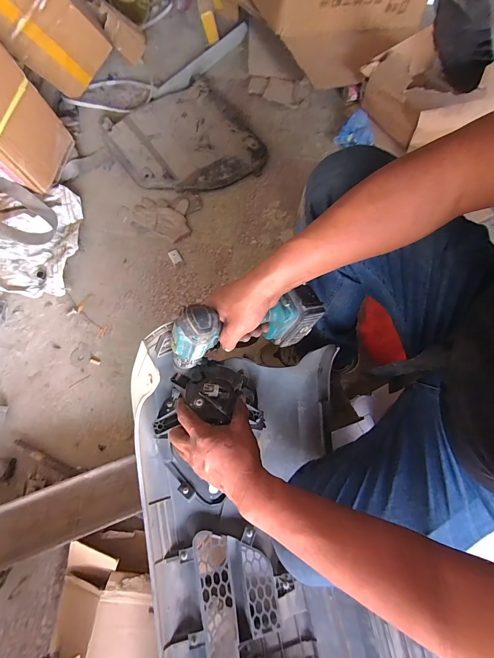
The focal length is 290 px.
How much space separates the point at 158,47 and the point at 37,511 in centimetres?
172.3

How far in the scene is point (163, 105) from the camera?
1.064 meters

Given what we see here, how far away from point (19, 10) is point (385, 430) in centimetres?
143.3

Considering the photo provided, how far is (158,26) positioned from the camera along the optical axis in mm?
1270

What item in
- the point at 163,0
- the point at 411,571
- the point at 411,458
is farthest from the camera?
the point at 163,0

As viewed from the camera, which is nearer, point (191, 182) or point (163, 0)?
point (191, 182)

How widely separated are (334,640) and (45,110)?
158.1 centimetres

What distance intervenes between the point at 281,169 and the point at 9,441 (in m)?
1.147

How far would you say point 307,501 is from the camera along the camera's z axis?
36.3 cm

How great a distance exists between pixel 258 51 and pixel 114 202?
2.799 feet

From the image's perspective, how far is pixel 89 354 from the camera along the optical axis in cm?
82.0

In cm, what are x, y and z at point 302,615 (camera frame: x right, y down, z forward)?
(12.0, 61.6, 62.4)

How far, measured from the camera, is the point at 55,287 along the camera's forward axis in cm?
84.6

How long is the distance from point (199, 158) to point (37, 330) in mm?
770

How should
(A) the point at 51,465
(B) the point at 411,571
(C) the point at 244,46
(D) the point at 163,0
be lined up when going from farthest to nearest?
(D) the point at 163,0 → (C) the point at 244,46 → (A) the point at 51,465 → (B) the point at 411,571

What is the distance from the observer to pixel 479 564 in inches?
11.41

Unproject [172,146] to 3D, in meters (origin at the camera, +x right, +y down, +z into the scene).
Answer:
(-0.261, -0.638, 1.017)

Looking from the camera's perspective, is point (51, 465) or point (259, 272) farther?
point (51, 465)

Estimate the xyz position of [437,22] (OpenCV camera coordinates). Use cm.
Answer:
(63.2, -102.1, 96.7)

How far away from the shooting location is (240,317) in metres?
0.398

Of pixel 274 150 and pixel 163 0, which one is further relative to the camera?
pixel 163 0

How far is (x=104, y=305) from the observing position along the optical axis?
85.5cm

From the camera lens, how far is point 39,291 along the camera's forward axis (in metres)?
0.852
